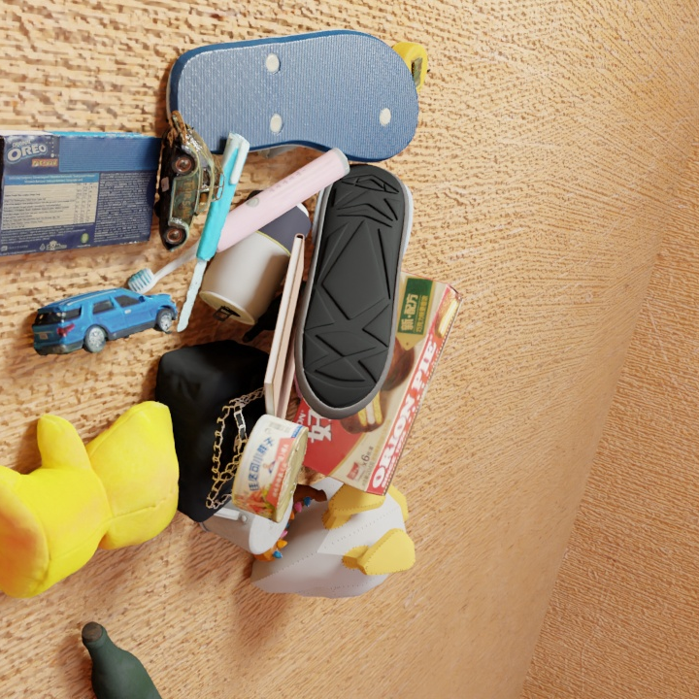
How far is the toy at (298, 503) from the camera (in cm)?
99.5
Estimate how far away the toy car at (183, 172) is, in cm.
69.5
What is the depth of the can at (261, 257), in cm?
81.0
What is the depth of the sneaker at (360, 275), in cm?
87.8
